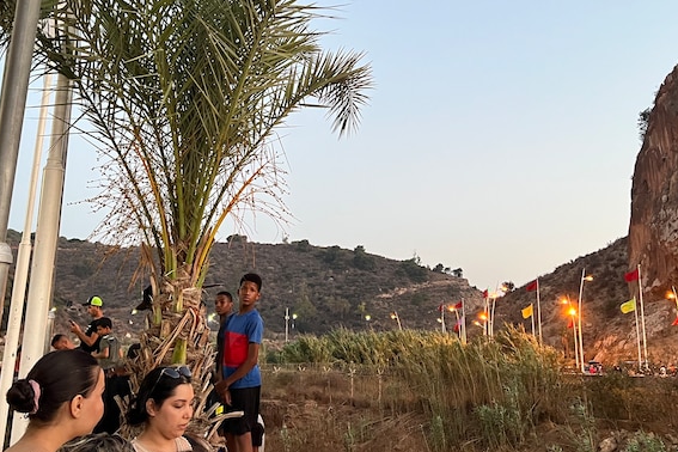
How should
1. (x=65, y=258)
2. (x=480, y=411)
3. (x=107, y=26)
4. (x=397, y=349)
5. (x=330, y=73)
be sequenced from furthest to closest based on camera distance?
(x=65, y=258) → (x=397, y=349) → (x=480, y=411) → (x=330, y=73) → (x=107, y=26)

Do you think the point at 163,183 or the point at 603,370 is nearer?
the point at 163,183

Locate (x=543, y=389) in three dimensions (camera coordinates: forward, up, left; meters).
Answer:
(10.26, -2.46, -3.10)

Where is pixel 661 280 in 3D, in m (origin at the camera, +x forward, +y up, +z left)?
(31.51, -2.54, -15.18)

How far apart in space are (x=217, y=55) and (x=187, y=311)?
1954 mm

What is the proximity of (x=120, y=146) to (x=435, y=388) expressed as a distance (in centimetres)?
779

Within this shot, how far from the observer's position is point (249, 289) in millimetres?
5575

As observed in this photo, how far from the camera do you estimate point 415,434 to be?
36.4 ft

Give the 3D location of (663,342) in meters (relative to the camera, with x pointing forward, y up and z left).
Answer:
(28.60, -4.94, -13.77)

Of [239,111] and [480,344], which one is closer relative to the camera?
[239,111]

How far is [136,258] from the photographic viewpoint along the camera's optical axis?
6.17m

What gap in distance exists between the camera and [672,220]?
3114 cm

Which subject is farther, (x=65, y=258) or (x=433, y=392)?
(x=65, y=258)

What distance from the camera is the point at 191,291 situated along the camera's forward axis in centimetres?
510

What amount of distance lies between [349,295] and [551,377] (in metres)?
48.9

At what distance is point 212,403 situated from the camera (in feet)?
19.0

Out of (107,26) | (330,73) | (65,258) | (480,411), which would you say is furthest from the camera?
(65,258)

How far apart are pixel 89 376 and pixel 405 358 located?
36.0 feet

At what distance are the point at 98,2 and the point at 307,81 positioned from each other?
6.06 ft

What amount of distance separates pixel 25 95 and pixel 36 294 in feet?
12.2

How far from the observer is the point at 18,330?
7384 mm

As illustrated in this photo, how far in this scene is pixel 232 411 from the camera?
18.0ft

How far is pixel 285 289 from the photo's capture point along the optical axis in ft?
196
